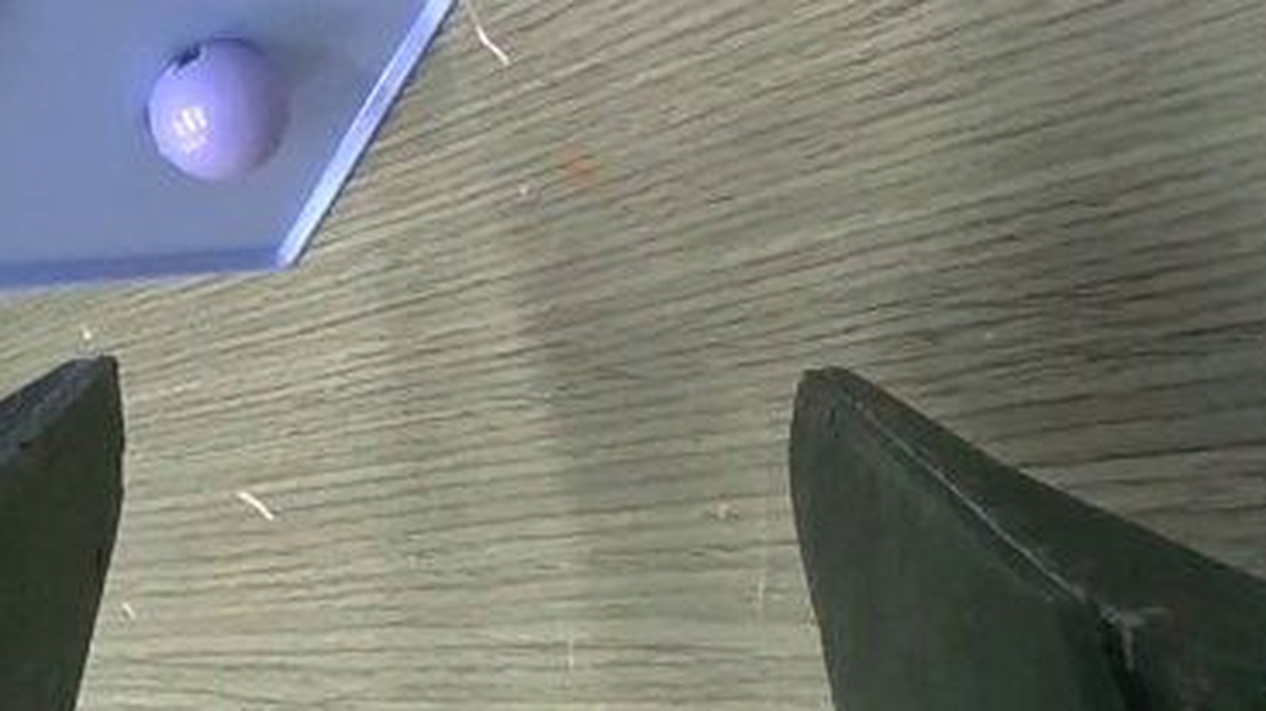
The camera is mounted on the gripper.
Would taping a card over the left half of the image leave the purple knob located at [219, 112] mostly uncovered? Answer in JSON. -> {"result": "no"}
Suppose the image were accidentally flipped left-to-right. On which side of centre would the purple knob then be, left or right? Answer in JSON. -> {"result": "right"}
